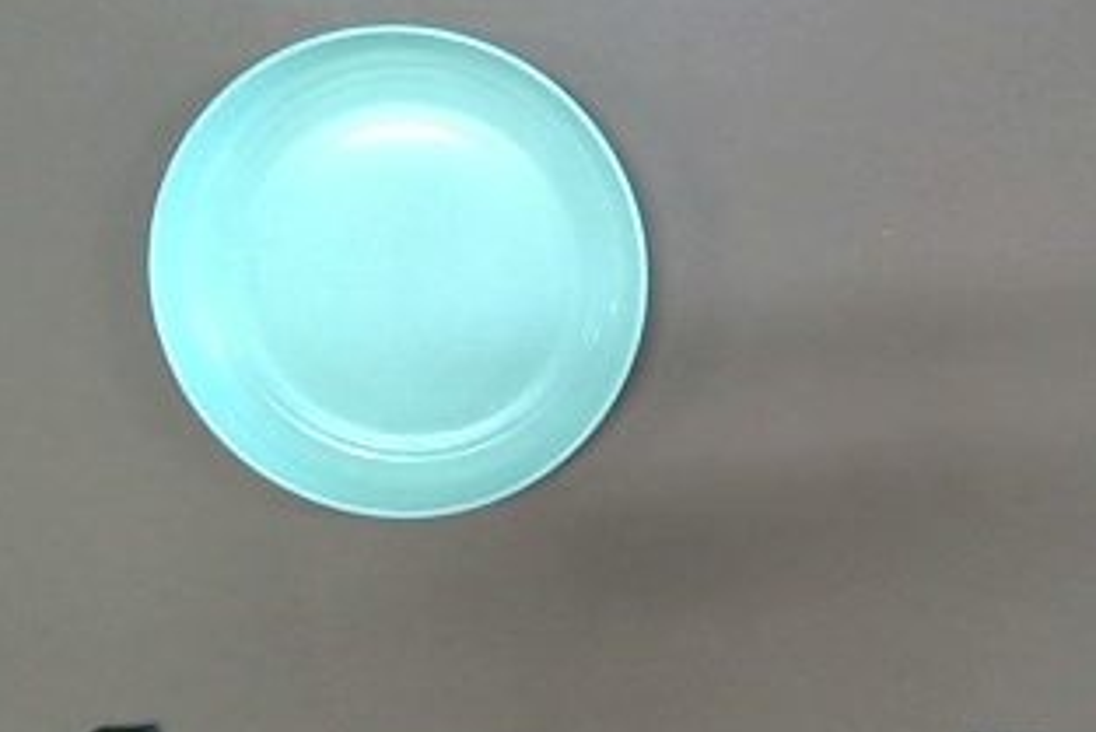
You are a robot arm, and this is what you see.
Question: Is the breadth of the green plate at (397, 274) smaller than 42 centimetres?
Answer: yes

